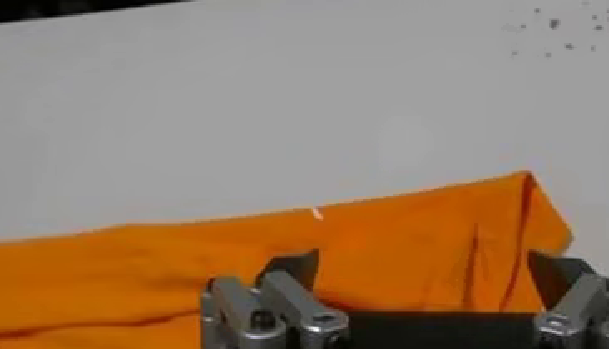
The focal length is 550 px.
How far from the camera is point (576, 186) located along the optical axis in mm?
345

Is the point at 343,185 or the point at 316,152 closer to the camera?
the point at 343,185

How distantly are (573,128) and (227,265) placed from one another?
26.9 cm

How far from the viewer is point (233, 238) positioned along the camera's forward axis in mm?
409

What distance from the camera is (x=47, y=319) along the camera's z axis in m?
0.41

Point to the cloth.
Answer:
(195, 290)

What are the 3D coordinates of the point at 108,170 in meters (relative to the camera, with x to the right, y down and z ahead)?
(-0.172, -0.005, 0.528)

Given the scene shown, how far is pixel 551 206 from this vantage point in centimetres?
33.2

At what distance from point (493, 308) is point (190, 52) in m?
0.48

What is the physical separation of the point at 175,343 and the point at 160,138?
0.23m

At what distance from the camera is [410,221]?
36.7 cm

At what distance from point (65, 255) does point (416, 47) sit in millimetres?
350

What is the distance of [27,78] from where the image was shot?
721 mm

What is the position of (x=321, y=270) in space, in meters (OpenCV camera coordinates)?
(0.013, 0.061, 0.361)

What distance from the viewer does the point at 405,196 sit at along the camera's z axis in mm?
381

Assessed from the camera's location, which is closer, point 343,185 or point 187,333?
point 187,333

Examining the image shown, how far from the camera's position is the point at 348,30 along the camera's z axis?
0.58 metres

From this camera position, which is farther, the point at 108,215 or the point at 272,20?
the point at 272,20
